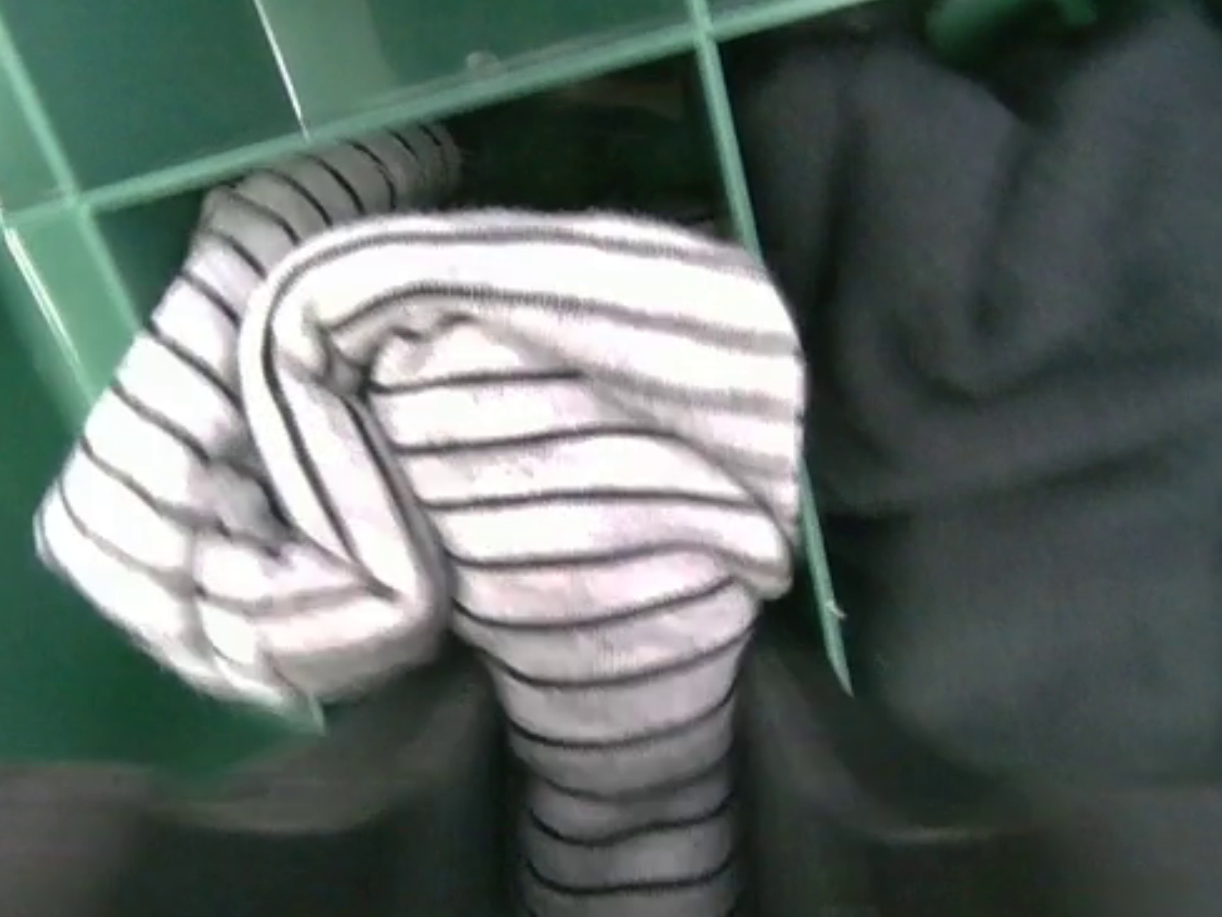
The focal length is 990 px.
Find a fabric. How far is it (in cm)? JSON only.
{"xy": [1052, 266], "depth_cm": 9.7}
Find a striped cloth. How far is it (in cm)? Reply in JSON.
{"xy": [509, 429], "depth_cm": 9.3}
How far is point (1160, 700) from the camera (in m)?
0.128
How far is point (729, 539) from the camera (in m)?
0.100
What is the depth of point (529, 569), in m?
0.097
